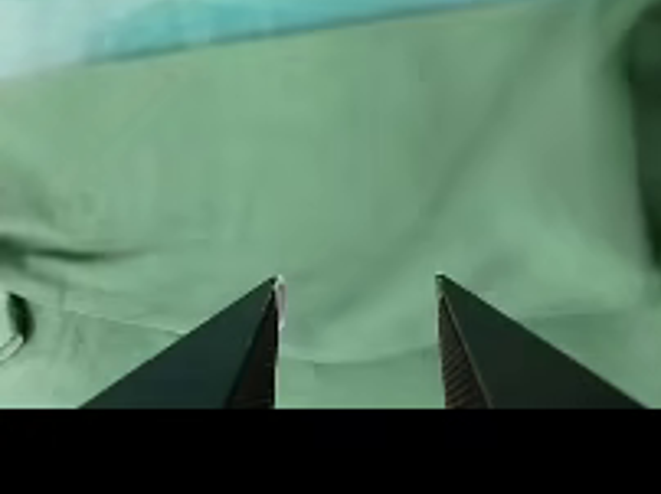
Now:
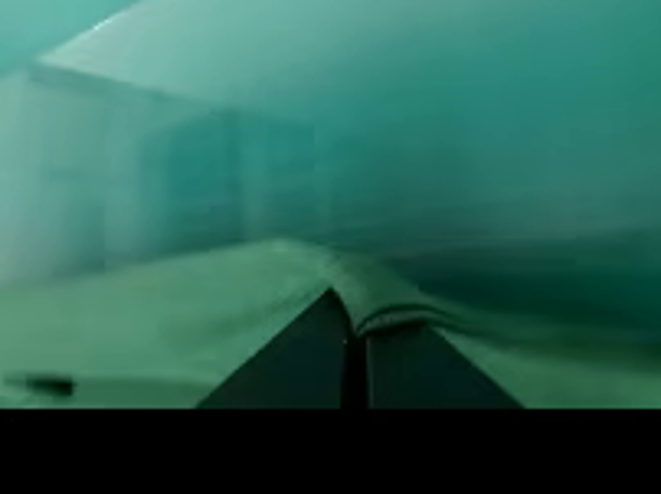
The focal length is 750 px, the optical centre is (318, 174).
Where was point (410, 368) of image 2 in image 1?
on the gripper
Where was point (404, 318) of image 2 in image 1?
on the gripper
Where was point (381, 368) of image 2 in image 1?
on the gripper
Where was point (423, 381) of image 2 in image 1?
on the gripper
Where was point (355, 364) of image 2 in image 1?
on the gripper
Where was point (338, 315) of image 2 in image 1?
on the gripper
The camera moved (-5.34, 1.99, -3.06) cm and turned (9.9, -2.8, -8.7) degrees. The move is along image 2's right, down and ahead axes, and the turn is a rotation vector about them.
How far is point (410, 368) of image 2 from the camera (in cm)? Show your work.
Match in image 1: it moves with the camera, so can't triangulate
Depth ≈ 11.7 cm
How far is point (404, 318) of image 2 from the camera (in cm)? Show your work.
Match in image 1: it moves with the camera, so can't triangulate
Depth ≈ 13.8 cm
